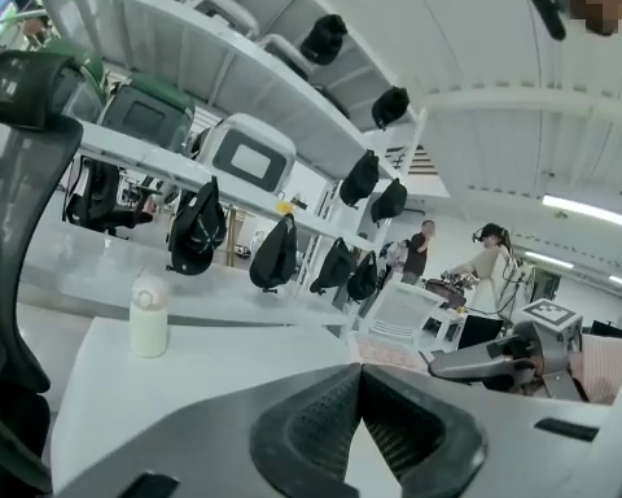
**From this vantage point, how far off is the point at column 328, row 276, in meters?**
0.772 m

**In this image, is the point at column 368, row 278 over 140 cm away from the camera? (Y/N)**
N

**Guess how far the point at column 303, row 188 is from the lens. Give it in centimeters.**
401.7 cm

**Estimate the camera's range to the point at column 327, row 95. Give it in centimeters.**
84.7 cm

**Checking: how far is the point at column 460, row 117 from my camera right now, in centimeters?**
166.5 cm

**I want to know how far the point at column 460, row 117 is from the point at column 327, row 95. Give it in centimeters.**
198.1 cm

